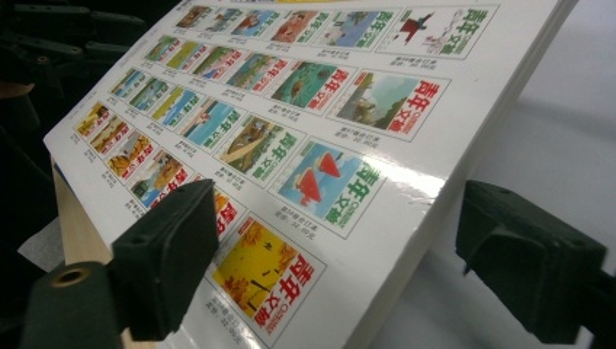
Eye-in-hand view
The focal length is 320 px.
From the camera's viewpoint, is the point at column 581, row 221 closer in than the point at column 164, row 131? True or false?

True

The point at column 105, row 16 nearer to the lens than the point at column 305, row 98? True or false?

False

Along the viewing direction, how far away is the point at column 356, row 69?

Approximately 12.2 cm.

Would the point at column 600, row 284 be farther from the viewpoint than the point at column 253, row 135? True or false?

False

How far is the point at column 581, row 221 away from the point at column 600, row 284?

Best guess: 7.7 cm.

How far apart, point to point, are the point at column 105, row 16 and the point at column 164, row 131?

Around 16.8 cm, point to point.

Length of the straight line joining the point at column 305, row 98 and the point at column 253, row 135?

~2.7 cm

